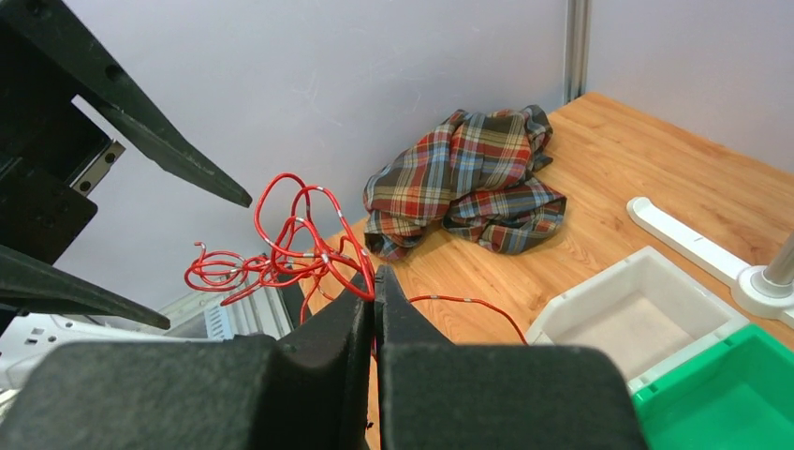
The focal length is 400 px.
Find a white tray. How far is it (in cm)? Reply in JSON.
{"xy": [640, 313], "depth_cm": 50.0}
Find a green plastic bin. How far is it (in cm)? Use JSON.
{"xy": [718, 403], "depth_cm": 41.6}
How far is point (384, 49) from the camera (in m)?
0.64
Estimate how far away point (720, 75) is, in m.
0.60
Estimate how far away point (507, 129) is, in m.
0.63
